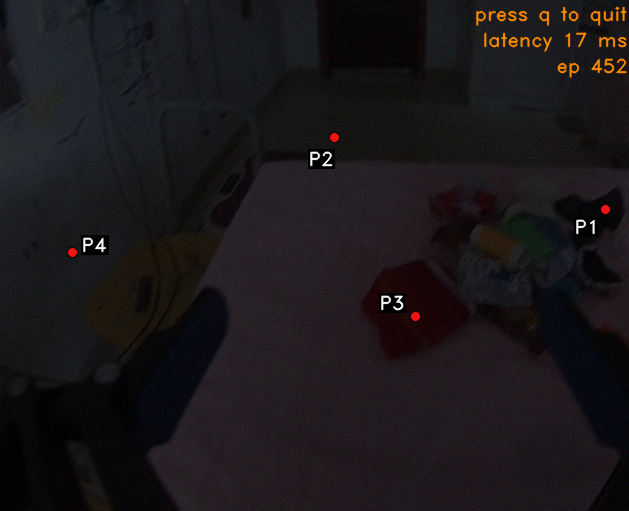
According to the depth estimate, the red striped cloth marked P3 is 25.4cm from the camera.
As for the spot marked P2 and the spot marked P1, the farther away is the spot marked P2.
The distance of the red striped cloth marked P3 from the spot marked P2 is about 199.5cm.
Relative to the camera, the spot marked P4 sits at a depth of 97.2cm.
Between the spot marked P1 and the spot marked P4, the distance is 122.6cm.
